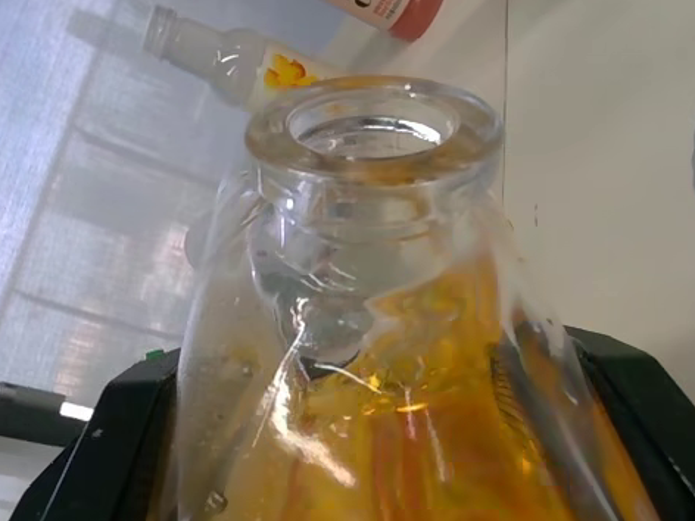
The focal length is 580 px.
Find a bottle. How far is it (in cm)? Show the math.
Location: (249, 68)
Edges: (222, 97), (252, 31)
Span in pixels = √((252 − 222)² + (97 − 31)²) = 72 px
Actual span ≈ 5.7 cm
Depth = focal length × actual span ÷ span in pixels = 580 × 5.7 ÷ 72 = 45.9 cm
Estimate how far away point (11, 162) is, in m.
0.706
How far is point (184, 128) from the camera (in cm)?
80.0
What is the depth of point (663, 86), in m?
0.209
